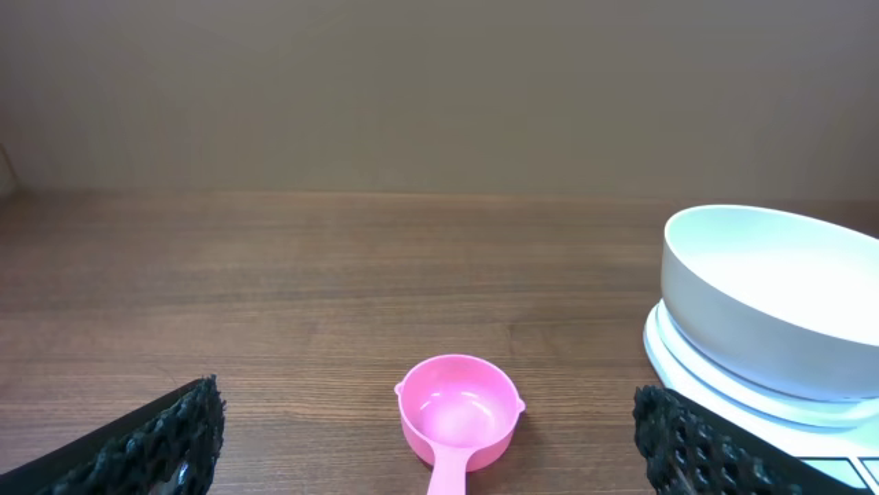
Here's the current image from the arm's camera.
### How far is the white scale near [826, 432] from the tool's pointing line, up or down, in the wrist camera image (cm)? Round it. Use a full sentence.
In the end effector frame, the vertical misalignment between the approach axis and the white scale near [826, 432] is 15 cm down.

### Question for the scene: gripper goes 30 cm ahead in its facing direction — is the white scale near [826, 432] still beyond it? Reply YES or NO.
NO

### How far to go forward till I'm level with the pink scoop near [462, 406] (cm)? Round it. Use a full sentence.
Ignoring sideways offset, the pink scoop near [462, 406] is ahead of the fingertips along the approach axis by 15 cm.

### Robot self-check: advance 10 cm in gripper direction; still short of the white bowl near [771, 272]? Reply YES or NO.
YES

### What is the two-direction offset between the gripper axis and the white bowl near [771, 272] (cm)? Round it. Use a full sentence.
Aligning the claw with the white bowl near [771, 272] in gripper coordinates takes 27 cm right and 10 cm down.

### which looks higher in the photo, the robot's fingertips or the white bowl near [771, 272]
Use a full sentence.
In the photo, the white bowl near [771, 272] appears higher than the robot's fingertips.

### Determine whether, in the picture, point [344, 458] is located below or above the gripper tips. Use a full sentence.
Point [344, 458] appears below the gripper tips in the picture.

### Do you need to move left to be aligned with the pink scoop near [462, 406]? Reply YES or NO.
NO

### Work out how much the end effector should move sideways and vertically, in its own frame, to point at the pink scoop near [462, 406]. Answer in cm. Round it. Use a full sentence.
Aligning the claw with the pink scoop near [462, 406] in the gripper's own frame takes 2 cm right and 16 cm down.

